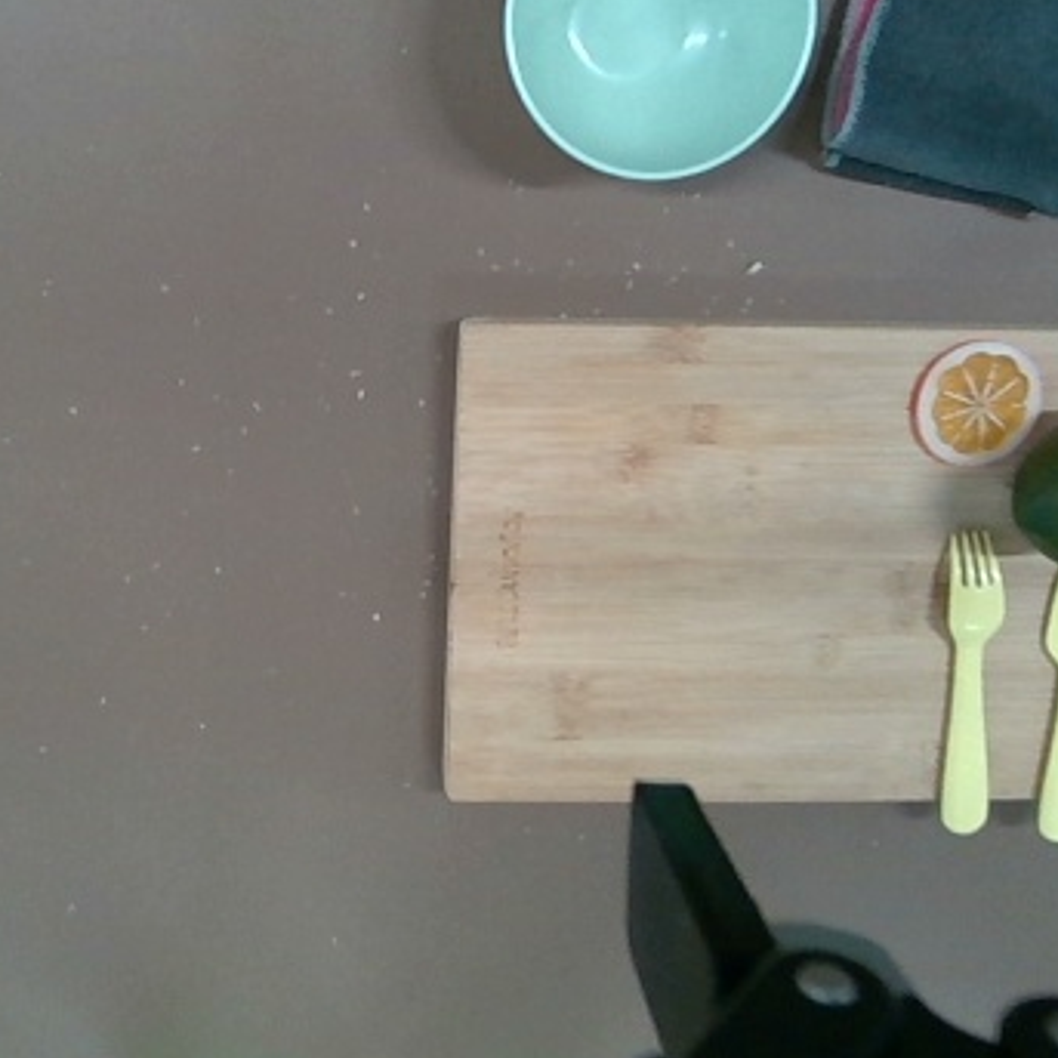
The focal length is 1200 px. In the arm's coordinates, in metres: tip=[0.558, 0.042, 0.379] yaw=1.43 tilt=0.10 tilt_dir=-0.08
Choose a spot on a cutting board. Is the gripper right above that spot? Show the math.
Cutting board: at (701, 510)
Spot straight below the gripper: (330, 323)
Error right in the image: about 0.168 m
Error up in the image: about -0.085 m
Image right, in the arm's axes = (cos(yaw), sin(yaw)) = (cos(1.43), sin(1.43)) = (0.140, 0.990)
Image up, in the arm's axes = (-sin(yaw), cos(yaw)) = (-0.990, 0.140)
Move = error right * image right + error up * image up = 0.168 * (0.140, 0.990) + (-0.085) * (-0.990, 0.140) = (0.108, 0.154) m
New position = tip + move = (0.558, 0.042) + (0.108, 0.154) = (0.666, 0.196) m
Distance to move = sqrt(0.108^2 + 0.154^2) = 0.188 m
Lined up (within 0.02 m)? 0.188 >= 0.02, so no
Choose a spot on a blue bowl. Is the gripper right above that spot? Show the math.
Blue bowl: at (658, 1)
Spot straight below the gripper: (330, 323)
Error right in the image: about 0.136 m
Error up in the image: about 0.136 m
Image right, in the arm's axes = (cos(yaw), sin(yaw)) = (cos(1.43), sin(1.43)) = (0.140, 0.990)
Image up, in the arm's axes = (-sin(yaw), cos(yaw)) = (-0.990, 0.140)
Move = error right * image right + error up * image up = 0.136 * (0.140, 0.990) + 0.136 * (-0.990, 0.140) = (-0.116, 0.154) m
New position = tip + move = (0.558, 0.042) + (-0.116, 0.154) = (0.442, 0.196) m
Distance to move = sqrt((-0.116)^2 + 0.154^2) = 0.193 m
Lined up (within 0.02 m)? 0.193 >= 0.02, so no
